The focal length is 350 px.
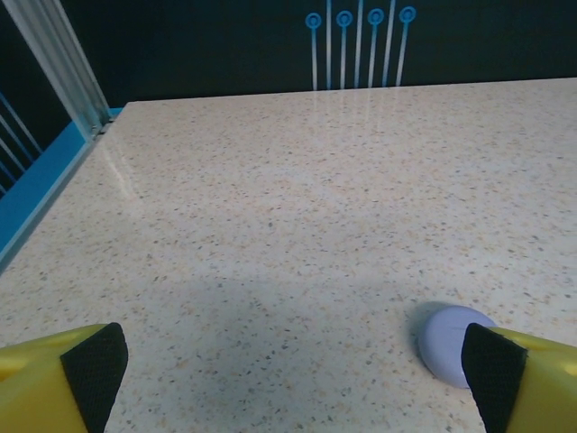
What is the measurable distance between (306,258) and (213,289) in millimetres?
75

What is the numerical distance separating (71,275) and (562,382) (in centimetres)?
31.4

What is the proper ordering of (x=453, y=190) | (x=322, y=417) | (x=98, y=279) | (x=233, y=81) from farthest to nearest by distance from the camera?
(x=233, y=81)
(x=453, y=190)
(x=98, y=279)
(x=322, y=417)

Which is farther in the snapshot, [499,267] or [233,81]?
[233,81]

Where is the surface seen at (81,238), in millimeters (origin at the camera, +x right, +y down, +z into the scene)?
(-184, 20, 310)

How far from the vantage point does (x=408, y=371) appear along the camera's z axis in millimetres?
209

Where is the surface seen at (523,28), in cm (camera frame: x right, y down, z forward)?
(28.0, -22.3, 41.4)

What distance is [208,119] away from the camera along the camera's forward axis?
441mm

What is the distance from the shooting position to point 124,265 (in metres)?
0.284

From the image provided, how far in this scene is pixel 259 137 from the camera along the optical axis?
0.403 meters

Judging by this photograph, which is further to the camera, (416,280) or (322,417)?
(416,280)

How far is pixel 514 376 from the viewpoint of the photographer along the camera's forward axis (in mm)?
75

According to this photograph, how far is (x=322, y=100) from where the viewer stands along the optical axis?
0.452 m

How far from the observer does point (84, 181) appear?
37.0 centimetres

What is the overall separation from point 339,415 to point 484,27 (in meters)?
0.452

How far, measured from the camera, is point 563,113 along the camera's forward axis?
39.1cm

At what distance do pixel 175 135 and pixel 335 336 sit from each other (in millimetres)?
309

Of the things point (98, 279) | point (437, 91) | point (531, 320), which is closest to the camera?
point (531, 320)

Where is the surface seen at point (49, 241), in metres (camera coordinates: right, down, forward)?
(-0.214, 0.023, 0.311)

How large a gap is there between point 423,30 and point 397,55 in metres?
0.039

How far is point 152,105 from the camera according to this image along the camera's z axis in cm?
48.1

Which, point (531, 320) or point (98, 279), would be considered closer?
point (531, 320)

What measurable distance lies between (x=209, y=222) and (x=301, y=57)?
26.5cm
